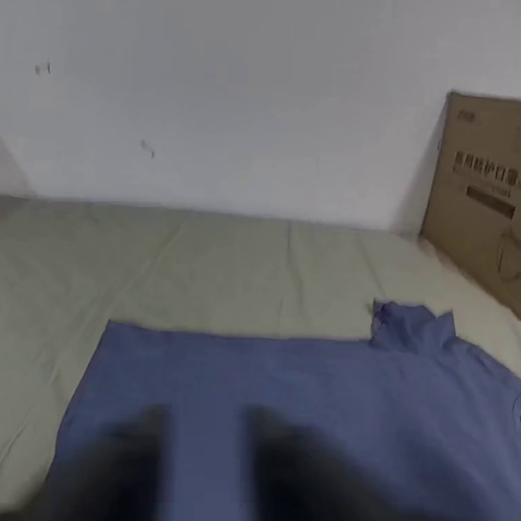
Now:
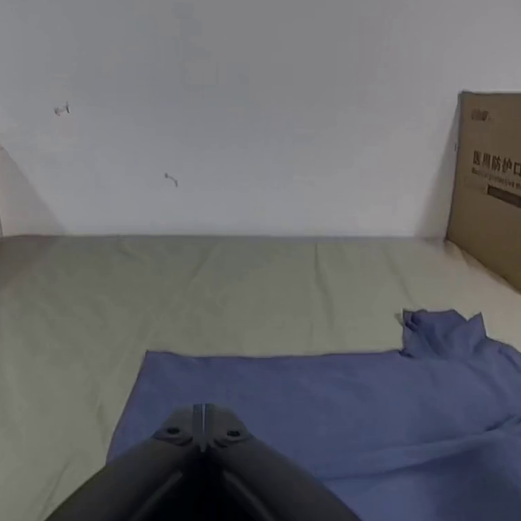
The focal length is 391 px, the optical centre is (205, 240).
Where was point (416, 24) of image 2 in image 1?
[413, 19]
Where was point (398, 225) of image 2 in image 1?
[374, 216]
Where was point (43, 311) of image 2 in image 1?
[6, 272]
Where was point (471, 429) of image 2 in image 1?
[436, 426]
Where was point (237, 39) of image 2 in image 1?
[229, 13]
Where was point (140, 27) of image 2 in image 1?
out of view
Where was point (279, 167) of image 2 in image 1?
[259, 146]
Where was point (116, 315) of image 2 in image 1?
[80, 282]
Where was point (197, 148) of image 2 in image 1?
[177, 120]
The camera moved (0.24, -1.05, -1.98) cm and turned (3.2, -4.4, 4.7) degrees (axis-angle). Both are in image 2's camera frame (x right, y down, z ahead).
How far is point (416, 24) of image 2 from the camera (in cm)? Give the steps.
In image 1: (413, 19)
Lens distortion: too large to triangulate
Depth ≈ 96.1 cm
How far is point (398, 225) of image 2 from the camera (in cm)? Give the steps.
In image 1: (374, 216)
Lens distortion: too large to triangulate
Depth ≈ 117.2 cm
